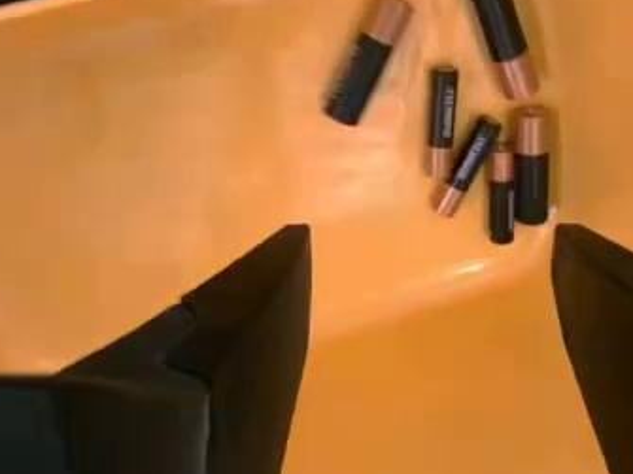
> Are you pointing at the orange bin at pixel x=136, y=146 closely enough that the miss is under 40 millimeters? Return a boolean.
false
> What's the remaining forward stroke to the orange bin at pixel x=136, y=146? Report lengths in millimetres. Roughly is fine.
105 millimeters
